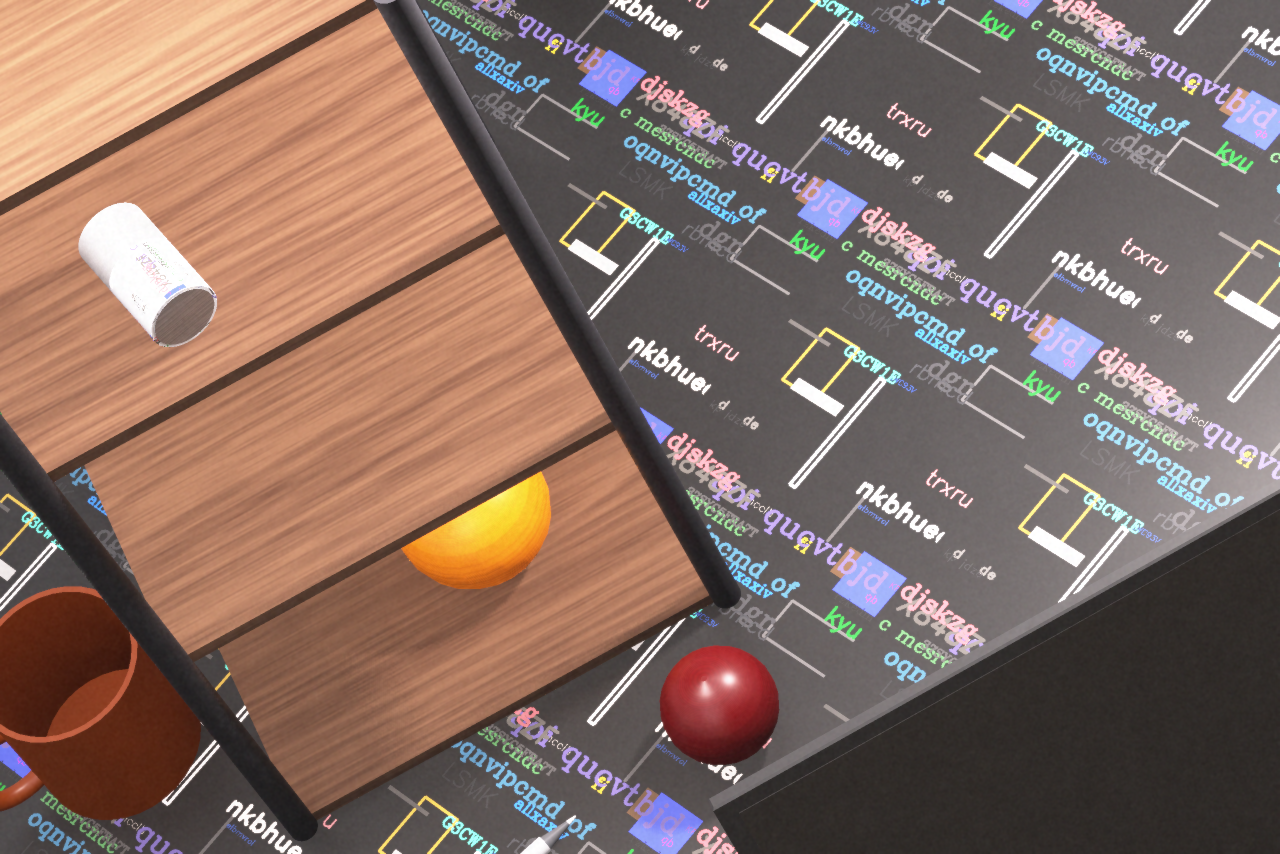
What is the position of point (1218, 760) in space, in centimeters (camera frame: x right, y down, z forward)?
(25.4, 14.7, 211.3)

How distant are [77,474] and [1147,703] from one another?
65.6 cm

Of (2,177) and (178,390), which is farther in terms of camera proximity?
(178,390)

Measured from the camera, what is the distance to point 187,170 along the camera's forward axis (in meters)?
2.110

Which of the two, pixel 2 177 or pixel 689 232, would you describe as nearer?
pixel 2 177

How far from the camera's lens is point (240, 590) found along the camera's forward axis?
220.2 cm

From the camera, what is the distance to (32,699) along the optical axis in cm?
238.6

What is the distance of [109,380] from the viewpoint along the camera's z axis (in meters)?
2.065

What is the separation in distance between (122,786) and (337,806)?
10.6 cm

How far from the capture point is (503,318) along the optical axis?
2236mm

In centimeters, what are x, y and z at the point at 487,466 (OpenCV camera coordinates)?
(-7.0, 1.8, 219.8)

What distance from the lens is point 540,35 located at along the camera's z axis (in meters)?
2.542

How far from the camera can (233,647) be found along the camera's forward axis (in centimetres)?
239.5

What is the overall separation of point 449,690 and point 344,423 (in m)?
0.180

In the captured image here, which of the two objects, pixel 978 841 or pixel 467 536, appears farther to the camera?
pixel 467 536

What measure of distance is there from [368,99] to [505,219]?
0.342ft

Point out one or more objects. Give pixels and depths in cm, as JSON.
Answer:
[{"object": "ball", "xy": [719, 705], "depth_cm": 225.0}]

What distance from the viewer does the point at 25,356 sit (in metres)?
2.084
